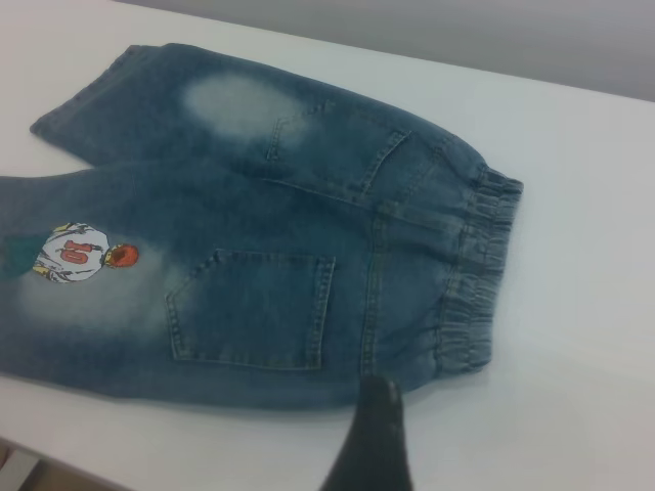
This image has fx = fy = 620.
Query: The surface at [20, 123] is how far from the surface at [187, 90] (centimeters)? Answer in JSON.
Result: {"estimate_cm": 18.2}
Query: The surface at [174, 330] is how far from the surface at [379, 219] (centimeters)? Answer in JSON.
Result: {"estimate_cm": 20.5}
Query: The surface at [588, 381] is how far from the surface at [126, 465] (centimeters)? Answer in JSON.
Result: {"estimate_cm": 34.2}
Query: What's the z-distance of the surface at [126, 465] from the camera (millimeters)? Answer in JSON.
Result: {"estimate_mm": 440}
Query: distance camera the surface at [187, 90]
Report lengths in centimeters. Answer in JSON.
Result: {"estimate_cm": 70.7}
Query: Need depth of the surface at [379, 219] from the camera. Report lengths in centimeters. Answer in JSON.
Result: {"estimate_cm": 56.8}
